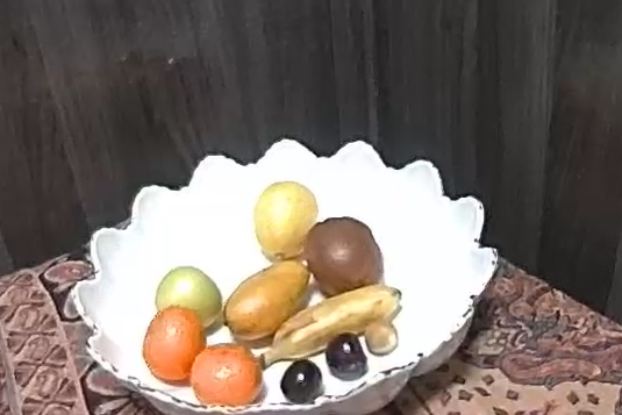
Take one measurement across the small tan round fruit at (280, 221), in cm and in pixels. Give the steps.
Actual size ≈ 5.9 cm
Edge pixels: (267, 253), (298, 183)
Apparent size = √((298 − 267)² + (253 − 183)²) = 77 px
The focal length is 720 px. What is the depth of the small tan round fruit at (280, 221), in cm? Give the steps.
Depth = focal length × actual size / apparent size = 720 × 5.9 / 77 = 55.2 cm
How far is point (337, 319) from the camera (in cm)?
47.4
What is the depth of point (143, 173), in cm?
66.9
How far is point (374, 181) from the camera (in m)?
0.57
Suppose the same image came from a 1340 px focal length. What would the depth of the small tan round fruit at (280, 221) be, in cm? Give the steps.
Depth = focal length × actual size / apparent size = 1340 × 5.9 / 77 = 102.7 cm
